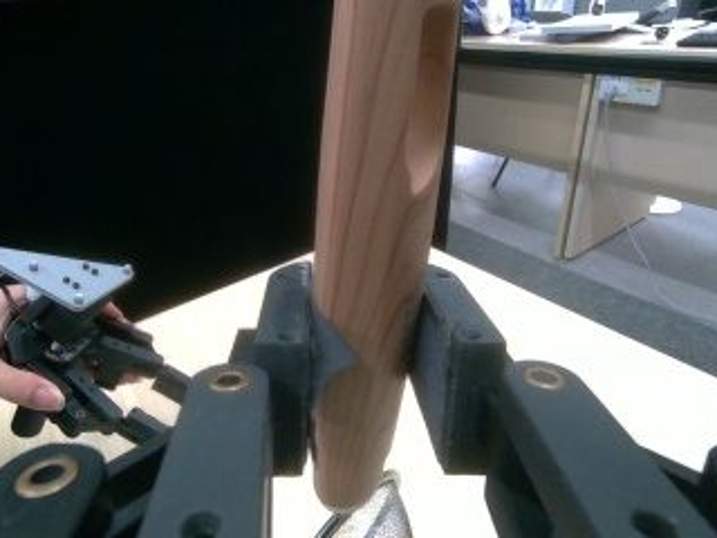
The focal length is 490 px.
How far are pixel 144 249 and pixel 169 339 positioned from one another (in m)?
0.84

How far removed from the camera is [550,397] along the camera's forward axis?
2.69 inches

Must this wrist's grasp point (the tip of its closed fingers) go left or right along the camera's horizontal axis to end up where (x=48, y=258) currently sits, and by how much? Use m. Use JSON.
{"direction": "left", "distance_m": 0.199}

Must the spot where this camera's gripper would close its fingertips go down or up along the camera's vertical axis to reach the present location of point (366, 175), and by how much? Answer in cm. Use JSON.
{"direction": "up", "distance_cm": 2.1}

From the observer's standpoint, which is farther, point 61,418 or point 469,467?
point 61,418

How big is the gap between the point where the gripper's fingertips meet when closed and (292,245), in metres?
1.52

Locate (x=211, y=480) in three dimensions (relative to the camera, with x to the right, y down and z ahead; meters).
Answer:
(-0.016, 0.023, 0.051)

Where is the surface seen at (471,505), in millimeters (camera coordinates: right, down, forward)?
(84, 178, 374)

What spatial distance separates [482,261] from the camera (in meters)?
2.07

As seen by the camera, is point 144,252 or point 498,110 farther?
point 498,110

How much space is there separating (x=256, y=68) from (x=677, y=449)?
4.090 ft

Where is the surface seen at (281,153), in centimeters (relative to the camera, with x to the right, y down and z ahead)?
(-23.4, -34.7, 145.0)

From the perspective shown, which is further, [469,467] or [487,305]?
[487,305]

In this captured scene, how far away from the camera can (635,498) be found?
0.171 feet

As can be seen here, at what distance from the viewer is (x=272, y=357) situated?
0.07m

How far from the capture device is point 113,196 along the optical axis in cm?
119.2

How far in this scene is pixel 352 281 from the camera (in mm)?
83

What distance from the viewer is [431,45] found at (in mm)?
70

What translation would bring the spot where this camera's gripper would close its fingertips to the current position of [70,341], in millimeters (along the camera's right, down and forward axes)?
(-194, 43, 200)

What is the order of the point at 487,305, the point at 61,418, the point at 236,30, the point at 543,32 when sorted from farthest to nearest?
the point at 543,32 > the point at 236,30 > the point at 487,305 > the point at 61,418

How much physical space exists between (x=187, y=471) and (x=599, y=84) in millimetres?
1926

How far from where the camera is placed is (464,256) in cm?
210.3

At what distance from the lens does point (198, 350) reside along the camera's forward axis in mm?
537

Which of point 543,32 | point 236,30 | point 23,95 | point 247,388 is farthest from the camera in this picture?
point 543,32

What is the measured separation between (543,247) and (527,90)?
2.145 feet

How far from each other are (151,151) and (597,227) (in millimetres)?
1706

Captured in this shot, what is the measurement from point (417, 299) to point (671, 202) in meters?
2.71
